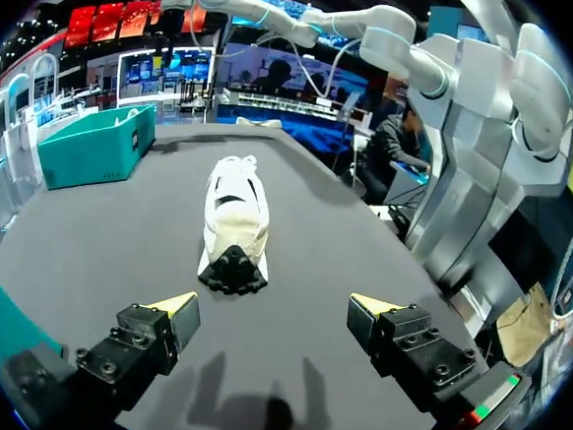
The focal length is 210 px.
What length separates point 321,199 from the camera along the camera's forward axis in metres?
0.499

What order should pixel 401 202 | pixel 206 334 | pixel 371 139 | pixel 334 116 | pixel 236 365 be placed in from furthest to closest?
pixel 334 116
pixel 371 139
pixel 401 202
pixel 206 334
pixel 236 365

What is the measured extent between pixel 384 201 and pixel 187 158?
1.274 m

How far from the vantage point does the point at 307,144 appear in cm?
276.6

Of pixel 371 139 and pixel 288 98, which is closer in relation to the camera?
pixel 371 139

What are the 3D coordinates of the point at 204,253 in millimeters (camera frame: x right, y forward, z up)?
(-112, 266, -52)

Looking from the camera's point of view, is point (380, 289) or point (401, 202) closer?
point (380, 289)

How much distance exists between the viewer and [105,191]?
0.342m

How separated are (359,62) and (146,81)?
482.4 centimetres

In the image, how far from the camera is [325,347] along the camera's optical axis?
0.205 metres

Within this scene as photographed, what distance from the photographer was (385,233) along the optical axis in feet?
1.423

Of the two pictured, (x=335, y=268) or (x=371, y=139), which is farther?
(x=371, y=139)

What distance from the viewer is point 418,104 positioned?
521 millimetres

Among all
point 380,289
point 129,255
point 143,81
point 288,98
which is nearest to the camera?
point 129,255

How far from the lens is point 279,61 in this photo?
205.7 cm

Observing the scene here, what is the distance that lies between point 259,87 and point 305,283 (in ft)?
8.472

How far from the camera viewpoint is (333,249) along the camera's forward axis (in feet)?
1.168

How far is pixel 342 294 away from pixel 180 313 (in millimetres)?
245

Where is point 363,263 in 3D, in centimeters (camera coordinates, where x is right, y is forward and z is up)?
(13.6, 34.1, -8.4)

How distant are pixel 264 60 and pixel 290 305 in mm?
2677

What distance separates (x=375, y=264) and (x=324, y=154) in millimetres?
2775

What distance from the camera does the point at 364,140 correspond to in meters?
1.726

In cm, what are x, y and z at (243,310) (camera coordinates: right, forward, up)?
(-5.1, 22.8, -11.4)
